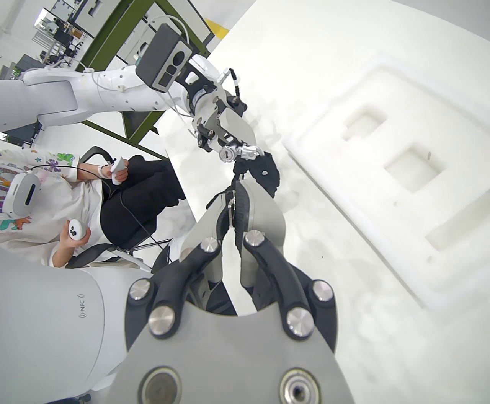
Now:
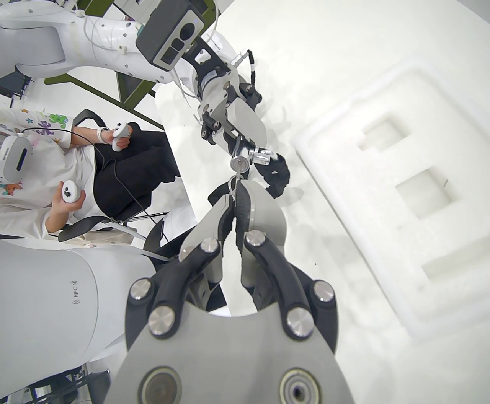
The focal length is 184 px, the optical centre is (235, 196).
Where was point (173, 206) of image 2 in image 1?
[178, 234]
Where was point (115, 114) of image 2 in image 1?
[121, 150]
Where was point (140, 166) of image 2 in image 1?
[145, 192]
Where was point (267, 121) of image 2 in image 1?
[259, 134]
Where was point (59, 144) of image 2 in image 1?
[66, 179]
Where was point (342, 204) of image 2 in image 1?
[337, 191]
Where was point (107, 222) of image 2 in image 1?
[113, 250]
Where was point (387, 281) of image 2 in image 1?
[394, 258]
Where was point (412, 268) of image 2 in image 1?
[415, 240]
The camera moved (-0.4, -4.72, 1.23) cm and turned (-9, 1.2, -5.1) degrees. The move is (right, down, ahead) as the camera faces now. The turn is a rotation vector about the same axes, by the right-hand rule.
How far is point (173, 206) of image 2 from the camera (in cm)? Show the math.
Same point in image 1: (178, 234)
Lens distortion: small
Without the rotation = (178, 234) rotated by (9, -1.2, 5.1) degrees = (173, 199)
Shift in y = 199 - 206 = -7 px, too small to triangulate
Depth: about 129.8 cm
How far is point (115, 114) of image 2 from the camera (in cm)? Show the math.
Same point in image 1: (121, 150)
Lens distortion: small
Without the rotation = (121, 150) rotated by (9, -1.2, 5.1) degrees = (115, 106)
Shift in y = 106 - 114 = -8 px, too small to triangulate
Depth: about 195.4 cm
